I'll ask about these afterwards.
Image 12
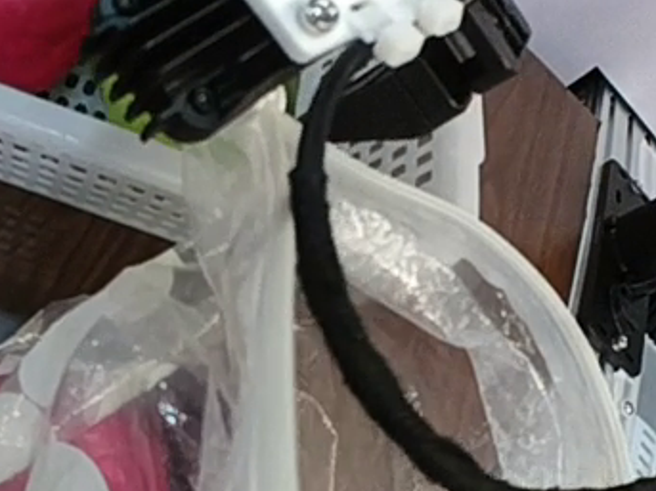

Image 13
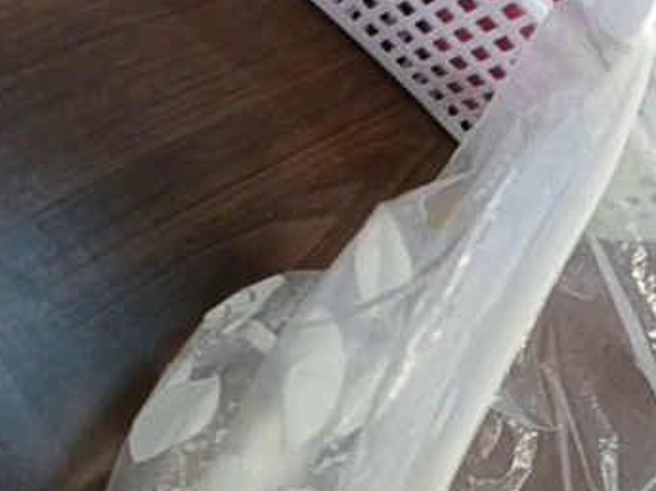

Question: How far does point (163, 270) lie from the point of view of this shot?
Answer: Approx. 20.6 centimetres.

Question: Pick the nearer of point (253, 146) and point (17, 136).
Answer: Point (17, 136).

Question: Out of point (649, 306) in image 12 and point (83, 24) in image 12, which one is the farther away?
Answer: Point (649, 306) in image 12.

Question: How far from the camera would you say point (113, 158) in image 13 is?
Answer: Approx. 20.6 centimetres.

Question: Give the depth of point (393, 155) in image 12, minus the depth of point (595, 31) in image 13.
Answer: 16.0 centimetres.

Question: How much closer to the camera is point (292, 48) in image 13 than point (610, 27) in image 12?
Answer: 28.7 centimetres.

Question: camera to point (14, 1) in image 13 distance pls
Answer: Approx. 19.7 centimetres.

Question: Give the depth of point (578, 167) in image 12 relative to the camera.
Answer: Approx. 50.9 centimetres.

